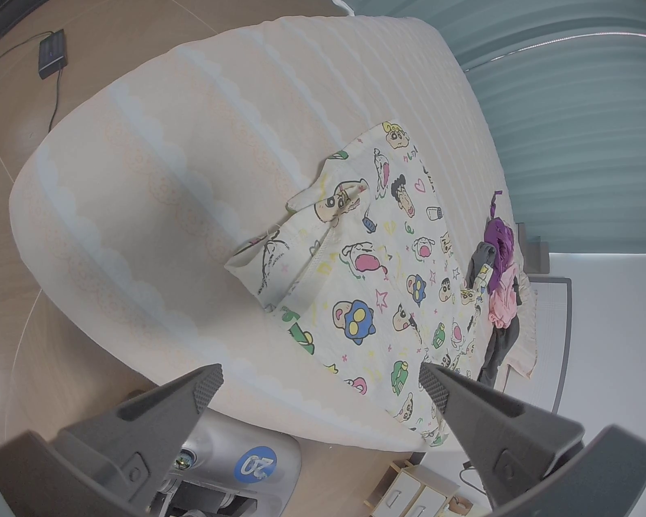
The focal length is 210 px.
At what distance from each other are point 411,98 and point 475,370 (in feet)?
2.49

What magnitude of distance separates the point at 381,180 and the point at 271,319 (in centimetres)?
19.0

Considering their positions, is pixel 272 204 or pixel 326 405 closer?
pixel 272 204

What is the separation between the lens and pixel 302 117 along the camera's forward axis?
187 millimetres

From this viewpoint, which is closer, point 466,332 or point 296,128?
point 296,128

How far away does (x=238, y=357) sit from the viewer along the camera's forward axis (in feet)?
0.47

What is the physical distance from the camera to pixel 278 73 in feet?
0.56

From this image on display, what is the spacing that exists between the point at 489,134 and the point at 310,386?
1325mm

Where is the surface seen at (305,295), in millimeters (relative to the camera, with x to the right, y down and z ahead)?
(-15, 30, 169)

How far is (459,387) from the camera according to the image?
0.199 feet

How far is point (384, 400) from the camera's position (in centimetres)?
23.6

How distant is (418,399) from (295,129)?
1.326ft

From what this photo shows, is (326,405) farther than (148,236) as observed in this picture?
Yes

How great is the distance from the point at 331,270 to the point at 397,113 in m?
0.29

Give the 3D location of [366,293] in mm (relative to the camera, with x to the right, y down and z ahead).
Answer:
(45, 37, 216)

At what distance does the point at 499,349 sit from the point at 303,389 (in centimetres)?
81.0

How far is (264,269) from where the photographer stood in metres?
0.14

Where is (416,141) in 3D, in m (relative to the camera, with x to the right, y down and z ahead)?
(0.158, -0.199, 0.315)

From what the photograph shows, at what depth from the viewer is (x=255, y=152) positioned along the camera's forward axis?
0.16 metres

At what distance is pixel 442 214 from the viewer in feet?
1.09

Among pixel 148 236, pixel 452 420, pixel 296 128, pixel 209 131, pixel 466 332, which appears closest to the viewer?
pixel 452 420

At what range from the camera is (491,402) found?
1.83 inches

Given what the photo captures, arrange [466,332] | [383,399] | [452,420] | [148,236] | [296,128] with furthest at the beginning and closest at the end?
1. [466,332]
2. [383,399]
3. [296,128]
4. [148,236]
5. [452,420]
